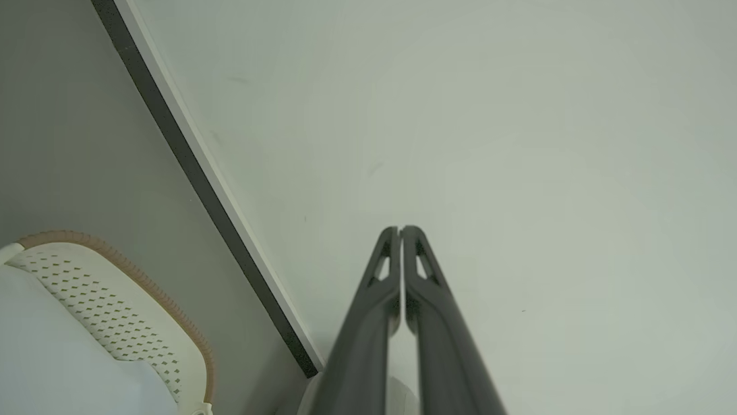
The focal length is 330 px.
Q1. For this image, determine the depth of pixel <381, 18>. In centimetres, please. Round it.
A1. Estimated at 49 cm.

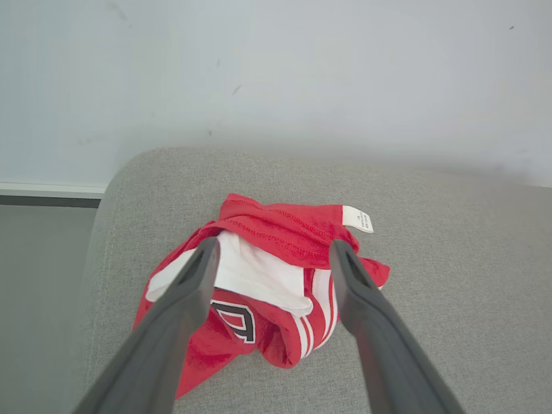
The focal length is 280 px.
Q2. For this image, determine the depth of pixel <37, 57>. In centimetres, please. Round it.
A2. Estimated at 35 cm.

